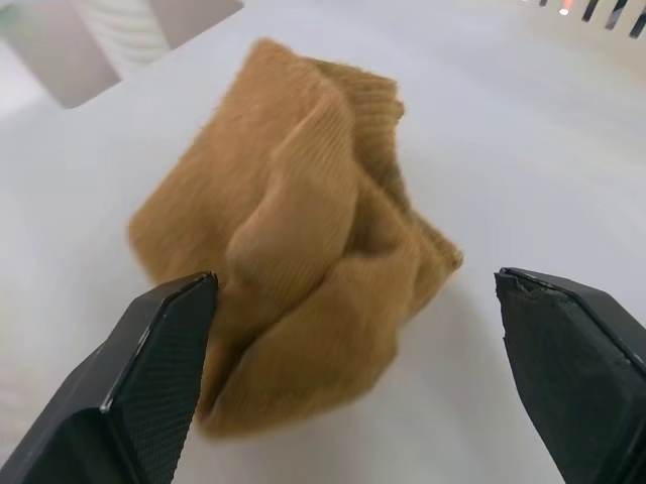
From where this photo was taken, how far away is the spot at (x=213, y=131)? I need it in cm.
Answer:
11.6
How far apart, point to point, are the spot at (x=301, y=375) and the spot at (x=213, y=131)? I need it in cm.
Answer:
7.3
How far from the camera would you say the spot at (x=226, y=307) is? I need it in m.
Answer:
0.095
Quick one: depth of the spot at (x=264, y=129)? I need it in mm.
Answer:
105
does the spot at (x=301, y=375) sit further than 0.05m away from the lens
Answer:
yep
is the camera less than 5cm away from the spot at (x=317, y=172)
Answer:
nope
